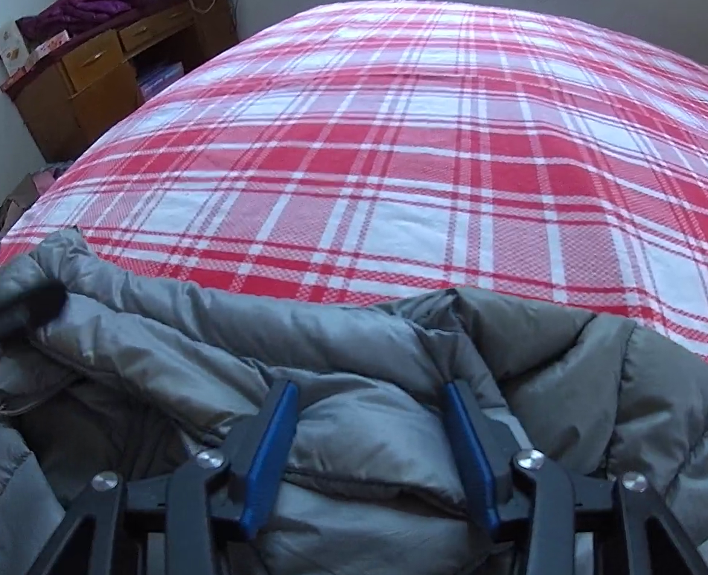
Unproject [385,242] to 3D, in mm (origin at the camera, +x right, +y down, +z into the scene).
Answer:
(17, -24, 195)

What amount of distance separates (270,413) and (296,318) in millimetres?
42

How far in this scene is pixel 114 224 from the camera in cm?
24.6

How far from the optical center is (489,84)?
12.80 inches

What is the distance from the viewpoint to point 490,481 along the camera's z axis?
0.070 meters

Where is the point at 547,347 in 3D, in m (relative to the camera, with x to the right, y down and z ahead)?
(0.069, 0.021, 0.119)

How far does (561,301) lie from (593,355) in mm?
52

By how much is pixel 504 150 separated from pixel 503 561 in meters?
0.249

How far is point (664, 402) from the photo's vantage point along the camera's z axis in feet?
0.286

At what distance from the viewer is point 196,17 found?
1.375m

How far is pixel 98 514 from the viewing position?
5.3cm

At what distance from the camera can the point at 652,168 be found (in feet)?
0.709

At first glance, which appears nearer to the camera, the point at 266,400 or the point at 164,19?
the point at 266,400

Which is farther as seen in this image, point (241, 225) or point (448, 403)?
point (241, 225)

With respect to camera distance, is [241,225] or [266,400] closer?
[266,400]

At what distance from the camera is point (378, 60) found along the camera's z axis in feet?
1.342

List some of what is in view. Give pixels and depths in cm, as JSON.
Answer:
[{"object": "wooden desk", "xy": [107, 64], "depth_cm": 103.2}, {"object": "grey puffer jacket", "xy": [379, 463], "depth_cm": 9.4}]

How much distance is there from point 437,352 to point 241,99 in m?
0.375
